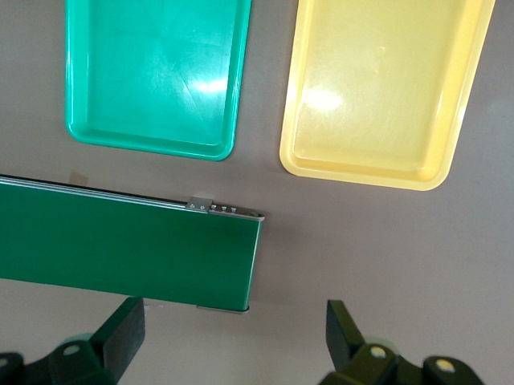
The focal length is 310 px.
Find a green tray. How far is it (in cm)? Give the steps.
Position in the image: (154, 66)
Opposite edges: (66, 79), (240, 80)
Size in pixels = √((240 - 66)² + (80 - 79)²) = 174 px
Actual size ≈ 25.4 cm
Depth = focal length · actual size / size in pixels = 310 · 25.4 / 174 = 45.3 cm
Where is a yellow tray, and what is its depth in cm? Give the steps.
Position in the image: (384, 68)
Opposite edges: (290, 74), (468, 97)
Size in pixels = √((468 - 290)² + (97 - 74)²) = 179 px
Actual size ≈ 26.1 cm
Depth = focal length · actual size / size in pixels = 310 · 26.1 / 179 = 45.2 cm
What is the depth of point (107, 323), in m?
0.123
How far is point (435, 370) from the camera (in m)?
0.094
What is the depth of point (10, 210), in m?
0.442
